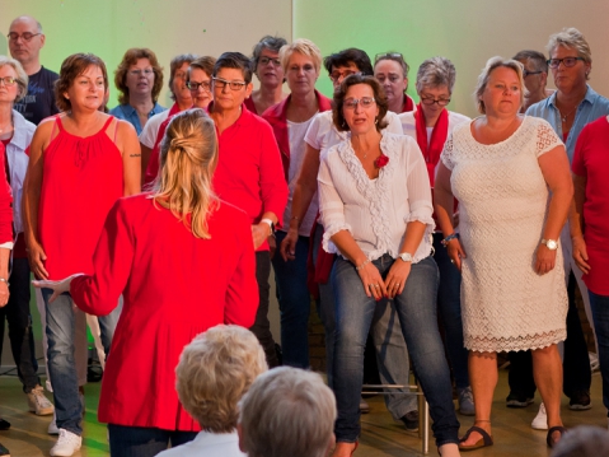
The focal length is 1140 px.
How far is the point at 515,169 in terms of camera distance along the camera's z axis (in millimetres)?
4330

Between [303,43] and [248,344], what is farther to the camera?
[303,43]

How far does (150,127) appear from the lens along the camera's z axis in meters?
5.23

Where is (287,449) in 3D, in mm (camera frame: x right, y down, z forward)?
(-29, 377, 1972)

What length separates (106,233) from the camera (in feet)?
10.6

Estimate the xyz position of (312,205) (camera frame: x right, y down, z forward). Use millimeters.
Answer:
(32, -101, 4961)

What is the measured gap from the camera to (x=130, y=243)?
126 inches

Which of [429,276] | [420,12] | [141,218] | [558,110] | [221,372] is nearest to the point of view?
[221,372]

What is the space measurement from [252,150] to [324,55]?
88.9 inches

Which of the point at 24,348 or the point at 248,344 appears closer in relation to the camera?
the point at 248,344

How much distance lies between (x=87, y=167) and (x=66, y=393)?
92cm

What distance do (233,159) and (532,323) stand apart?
4.33 feet

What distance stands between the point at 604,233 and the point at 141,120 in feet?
7.82

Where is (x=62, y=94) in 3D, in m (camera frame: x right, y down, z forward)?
(-0.98, -0.54, 4.53)

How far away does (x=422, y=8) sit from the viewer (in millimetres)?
6705

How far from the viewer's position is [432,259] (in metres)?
4.44

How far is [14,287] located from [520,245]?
2310mm

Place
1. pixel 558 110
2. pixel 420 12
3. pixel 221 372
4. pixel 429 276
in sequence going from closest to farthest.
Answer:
1. pixel 221 372
2. pixel 429 276
3. pixel 558 110
4. pixel 420 12

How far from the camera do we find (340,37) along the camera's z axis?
670 centimetres

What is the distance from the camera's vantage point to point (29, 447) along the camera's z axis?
4638 millimetres

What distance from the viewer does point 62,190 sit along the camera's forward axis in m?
4.43

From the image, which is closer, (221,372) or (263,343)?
(221,372)

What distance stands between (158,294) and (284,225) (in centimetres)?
165
